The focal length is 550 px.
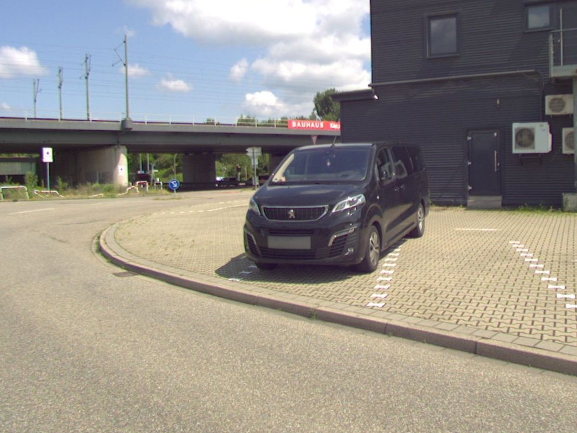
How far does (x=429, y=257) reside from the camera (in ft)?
27.7

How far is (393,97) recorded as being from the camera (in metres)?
17.1

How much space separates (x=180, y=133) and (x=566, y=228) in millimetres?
52110

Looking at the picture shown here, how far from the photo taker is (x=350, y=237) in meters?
7.27

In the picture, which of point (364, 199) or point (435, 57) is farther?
point (435, 57)

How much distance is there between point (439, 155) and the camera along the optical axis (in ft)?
54.8

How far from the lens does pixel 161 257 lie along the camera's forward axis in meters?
10.1

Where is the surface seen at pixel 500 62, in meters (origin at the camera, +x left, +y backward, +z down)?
(-6.29, -15.52, -4.43)

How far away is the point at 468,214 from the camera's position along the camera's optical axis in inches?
555

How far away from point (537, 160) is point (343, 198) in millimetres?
10262

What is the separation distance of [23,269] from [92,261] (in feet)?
4.22

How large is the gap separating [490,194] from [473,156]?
4.01 ft

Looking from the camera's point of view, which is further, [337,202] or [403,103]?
[403,103]

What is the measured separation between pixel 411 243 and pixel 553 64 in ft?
24.4

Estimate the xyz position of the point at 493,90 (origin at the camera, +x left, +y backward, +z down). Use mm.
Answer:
(-6108, -15666, -3633)

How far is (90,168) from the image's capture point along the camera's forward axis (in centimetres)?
6217

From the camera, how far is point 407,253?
8884mm

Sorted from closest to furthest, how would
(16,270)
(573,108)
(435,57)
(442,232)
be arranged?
(16,270) < (442,232) < (573,108) < (435,57)

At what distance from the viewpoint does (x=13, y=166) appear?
80.4m

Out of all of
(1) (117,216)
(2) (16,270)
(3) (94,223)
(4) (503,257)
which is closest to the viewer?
(4) (503,257)

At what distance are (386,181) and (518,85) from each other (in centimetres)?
935

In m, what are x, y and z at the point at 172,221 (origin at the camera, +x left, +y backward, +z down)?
(3.30, -16.55, 0.11)

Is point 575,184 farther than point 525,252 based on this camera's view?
Yes
